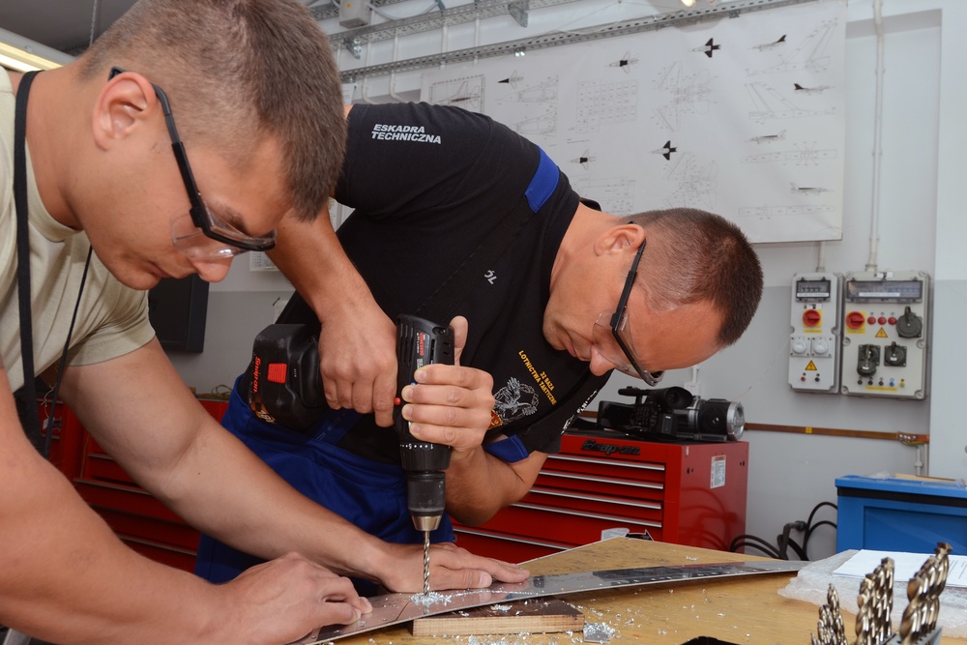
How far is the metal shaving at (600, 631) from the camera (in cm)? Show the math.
Endpoints: (582, 631), (614, 634)
True size ≈ 4.5 cm
Apparent size = √((614 - 582)² + (634 - 631)²) = 32 px
Focal length ≈ 760 px
Distance from the camera = focal length · true size / apparent size = 760 · 4.5 / 32 = 106.9 cm
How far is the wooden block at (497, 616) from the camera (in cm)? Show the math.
Endpoints: (411, 623), (582, 614)
True size ≈ 23.7 cm
Apparent size = √((582 - 411)² + (623 - 614)²) = 171 px
Distance from the camera = focal length · true size / apparent size = 760 · 23.7 / 171 = 105.3 cm
